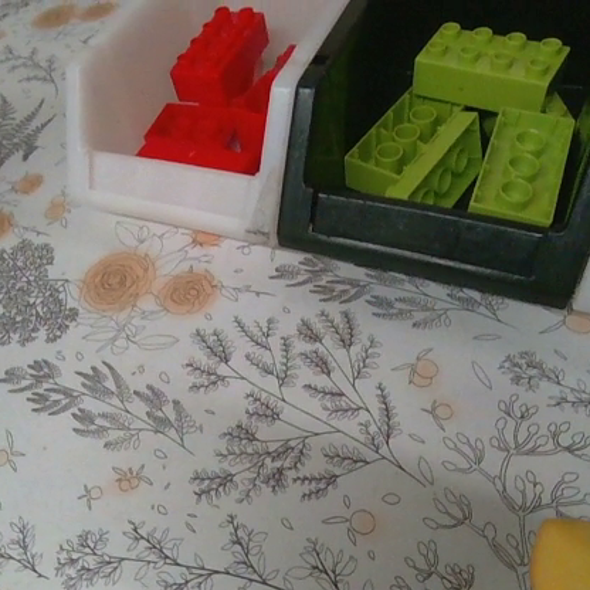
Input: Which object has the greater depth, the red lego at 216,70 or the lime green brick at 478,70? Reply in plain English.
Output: Comparing the lime green brick at 478,70 and the red lego at 216,70, the more distant object is the red lego.
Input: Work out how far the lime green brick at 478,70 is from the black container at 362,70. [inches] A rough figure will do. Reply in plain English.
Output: The segment joining the lime green brick at 478,70 and the black container at 362,70 has a length of 2 inches.
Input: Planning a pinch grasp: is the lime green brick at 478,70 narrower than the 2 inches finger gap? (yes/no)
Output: yes
